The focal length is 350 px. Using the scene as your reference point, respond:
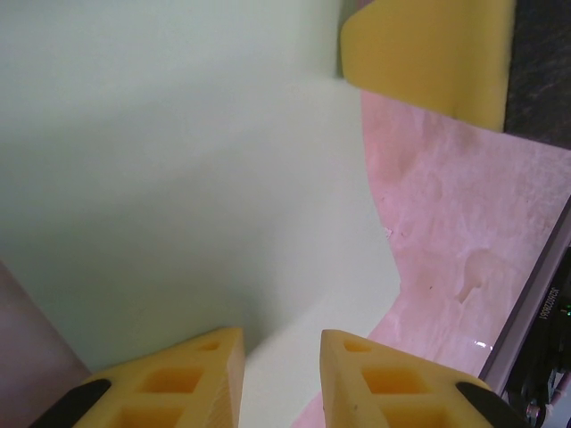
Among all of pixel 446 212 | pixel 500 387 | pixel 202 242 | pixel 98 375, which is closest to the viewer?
pixel 98 375

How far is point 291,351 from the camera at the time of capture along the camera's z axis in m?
0.110

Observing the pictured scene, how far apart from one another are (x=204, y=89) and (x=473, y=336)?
217mm

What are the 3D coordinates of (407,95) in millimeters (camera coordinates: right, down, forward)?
(31, -29, 85)

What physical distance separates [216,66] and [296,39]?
3.1 centimetres

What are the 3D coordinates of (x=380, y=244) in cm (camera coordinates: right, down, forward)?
(4.0, 1.1, 13.8)

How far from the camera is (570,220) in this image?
36.8cm

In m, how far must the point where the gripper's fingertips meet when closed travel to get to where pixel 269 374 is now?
0.018

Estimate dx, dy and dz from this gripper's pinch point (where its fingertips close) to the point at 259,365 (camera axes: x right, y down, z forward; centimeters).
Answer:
(-0.7, 0.9, 0.9)

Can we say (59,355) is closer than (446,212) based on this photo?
Yes

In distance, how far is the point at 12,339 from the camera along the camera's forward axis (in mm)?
64

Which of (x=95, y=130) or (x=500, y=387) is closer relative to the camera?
(x=95, y=130)

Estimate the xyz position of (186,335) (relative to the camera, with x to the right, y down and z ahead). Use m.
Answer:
(-0.023, 0.029, 0.086)

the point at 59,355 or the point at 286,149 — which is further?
the point at 286,149

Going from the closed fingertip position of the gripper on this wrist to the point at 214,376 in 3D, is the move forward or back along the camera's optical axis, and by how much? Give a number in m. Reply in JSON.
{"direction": "back", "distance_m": 0.028}

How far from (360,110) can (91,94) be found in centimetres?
8.7

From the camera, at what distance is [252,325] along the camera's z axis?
3.89 inches

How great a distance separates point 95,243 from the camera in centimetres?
7.0

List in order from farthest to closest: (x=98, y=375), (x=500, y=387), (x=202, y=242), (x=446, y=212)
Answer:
(x=500, y=387) > (x=446, y=212) > (x=202, y=242) > (x=98, y=375)

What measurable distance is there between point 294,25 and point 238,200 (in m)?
0.053

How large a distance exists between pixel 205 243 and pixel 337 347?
39 millimetres

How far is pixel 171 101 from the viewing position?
77mm

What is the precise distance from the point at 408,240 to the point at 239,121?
98 millimetres

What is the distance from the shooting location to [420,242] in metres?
0.160

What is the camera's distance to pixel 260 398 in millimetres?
104

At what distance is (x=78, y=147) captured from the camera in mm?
66

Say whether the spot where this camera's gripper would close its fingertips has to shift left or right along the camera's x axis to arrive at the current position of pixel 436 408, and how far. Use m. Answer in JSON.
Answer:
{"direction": "right", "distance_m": 0.025}
